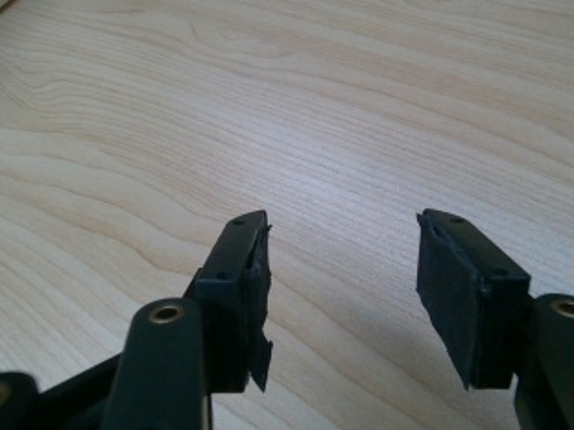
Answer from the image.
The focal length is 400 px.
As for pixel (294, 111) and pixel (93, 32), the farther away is pixel (93, 32).
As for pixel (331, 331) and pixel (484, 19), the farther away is pixel (484, 19).
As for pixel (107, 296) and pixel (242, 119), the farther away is pixel (242, 119).
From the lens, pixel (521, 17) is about 18.7 centimetres away.
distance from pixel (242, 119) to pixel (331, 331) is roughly 11.3 centimetres
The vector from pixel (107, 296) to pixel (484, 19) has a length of 21.7 centimetres.
